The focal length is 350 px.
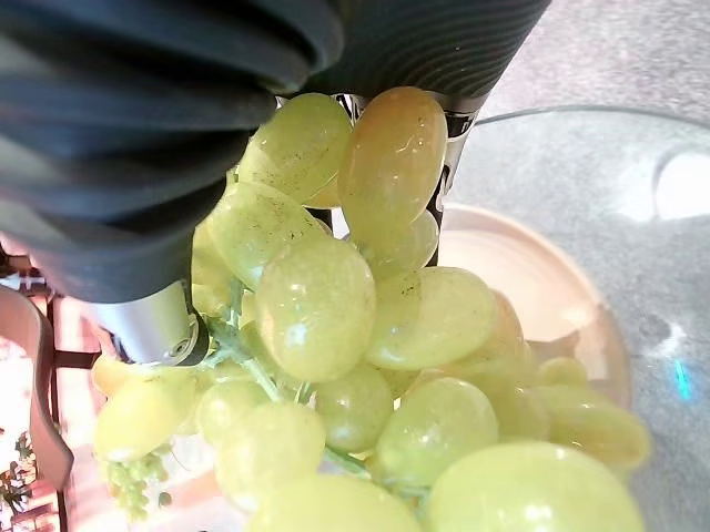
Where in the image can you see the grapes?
(366, 331)

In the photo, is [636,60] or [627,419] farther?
[636,60]

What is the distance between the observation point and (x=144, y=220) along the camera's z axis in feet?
0.185

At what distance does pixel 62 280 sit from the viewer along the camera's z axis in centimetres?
6.7

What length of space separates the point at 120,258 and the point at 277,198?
39mm

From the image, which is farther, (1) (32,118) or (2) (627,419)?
(2) (627,419)

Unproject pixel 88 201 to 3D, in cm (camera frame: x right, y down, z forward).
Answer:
(-3.5, -1.1, 4.9)

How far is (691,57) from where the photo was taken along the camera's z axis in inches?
18.38

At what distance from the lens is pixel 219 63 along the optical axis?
46 millimetres

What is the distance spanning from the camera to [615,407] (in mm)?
100

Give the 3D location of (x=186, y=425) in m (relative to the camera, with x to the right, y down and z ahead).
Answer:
(-0.045, 0.042, 0.104)

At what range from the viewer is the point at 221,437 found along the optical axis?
94mm

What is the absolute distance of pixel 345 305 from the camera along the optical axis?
2.94 inches

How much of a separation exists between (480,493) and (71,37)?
0.095m

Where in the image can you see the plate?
(549, 292)

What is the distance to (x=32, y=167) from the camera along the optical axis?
4.5cm

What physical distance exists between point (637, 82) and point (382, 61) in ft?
2.144

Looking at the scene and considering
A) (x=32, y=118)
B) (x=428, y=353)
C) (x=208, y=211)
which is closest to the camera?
(x=32, y=118)
